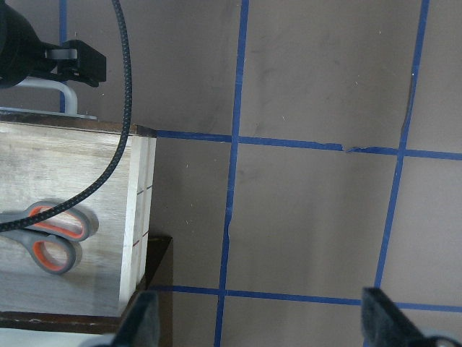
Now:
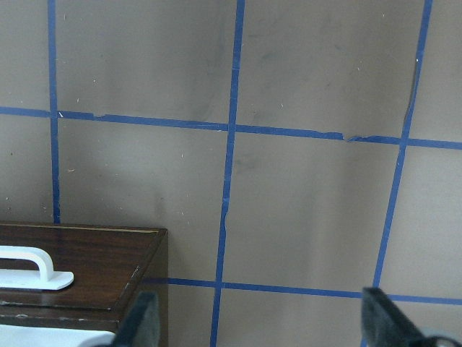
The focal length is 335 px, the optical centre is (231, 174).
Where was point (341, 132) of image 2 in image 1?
[341, 143]
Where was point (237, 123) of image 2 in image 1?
[240, 134]
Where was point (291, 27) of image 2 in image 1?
[291, 44]
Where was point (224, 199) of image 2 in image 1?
[228, 209]
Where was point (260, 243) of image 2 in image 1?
[263, 252]
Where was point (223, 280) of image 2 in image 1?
[226, 288]
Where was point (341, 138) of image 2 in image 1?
[341, 149]
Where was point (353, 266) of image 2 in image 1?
[353, 274]
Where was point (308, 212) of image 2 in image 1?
[309, 221]
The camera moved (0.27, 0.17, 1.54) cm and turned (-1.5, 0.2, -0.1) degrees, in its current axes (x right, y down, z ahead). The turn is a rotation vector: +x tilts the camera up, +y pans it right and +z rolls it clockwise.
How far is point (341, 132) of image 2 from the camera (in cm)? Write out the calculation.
Match in image 1: (341, 143)
Lens distortion: small
Corrected for the turn = (341, 143) rotated by (1.5, -0.2, 0.1) degrees = (340, 134)
Disparity in y = 134 - 132 = 2 px, too small to triangulate
Depth: about 45.9 cm
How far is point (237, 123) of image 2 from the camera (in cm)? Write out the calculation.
Match in image 1: (240, 134)
Lens distortion: small
Corrected for the turn = (240, 134) rotated by (1.5, -0.2, 0.1) degrees = (239, 125)
Disparity in x = 239 - 237 = 2 px, too small to triangulate
Depth: about 45.7 cm
